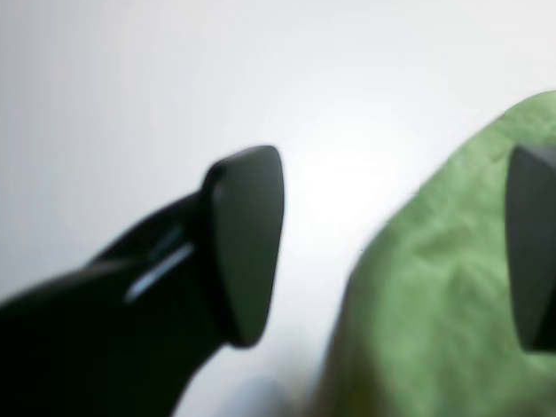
### camera to the point at (434, 2) longer than camera to the point at (8, 92)? True or false?
true

### camera to the point at (106, 328) longer than camera to the point at (372, 226)? True or false?
false

### camera to the point at (113, 164) longer than camera to the point at (231, 26)? True or false?
false

### camera to the point at (474, 49) longer than camera to the t-shirt at (462, 326)? True or false?
true

### how far is it the point at (231, 26) to the t-shirt at (462, 326)
16.6 cm

